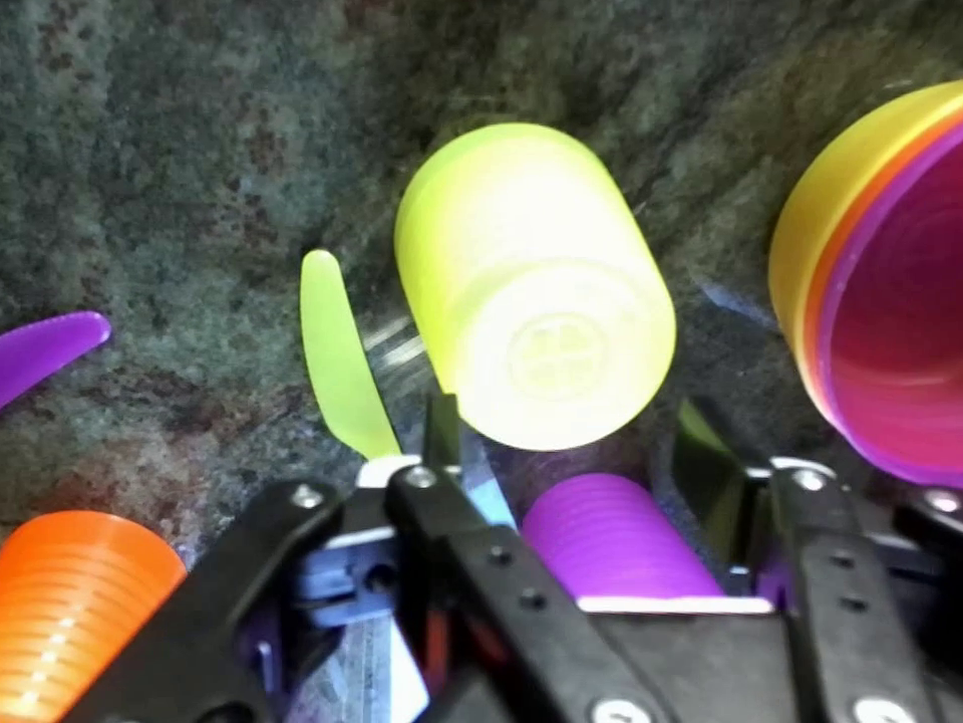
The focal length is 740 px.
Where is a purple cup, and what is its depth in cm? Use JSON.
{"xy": [598, 530], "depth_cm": 25.3}
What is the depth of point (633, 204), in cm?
24.1
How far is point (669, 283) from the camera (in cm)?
25.5
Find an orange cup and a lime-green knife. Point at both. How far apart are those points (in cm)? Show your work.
Orange cup: pixel (85, 573), depth ≈ 26.6 cm
Lime-green knife: pixel (343, 385), depth ≈ 26.5 cm
Gap in the image plane ≈ 11.6 cm
Depth gap = 26.6 − 26.5 = 0.1 cm
Distance = √(gap in the image plane² + depth gap²) = √(11.6² + 0.1²) = 11.6 cm
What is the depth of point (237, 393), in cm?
26.7
